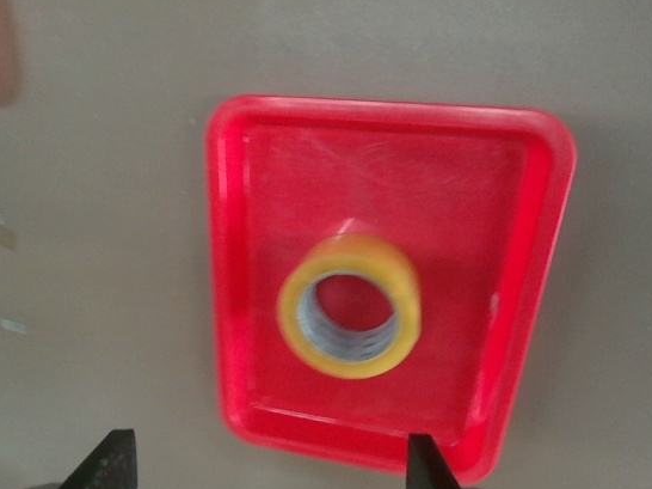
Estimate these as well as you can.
How far does the hand have to reach forward to get level with the red tray at 461,184? Tell me briefly.
203 mm from the fingertips.
The red tray at 461,184 - right of the hand or not? Answer yes or no.
Yes
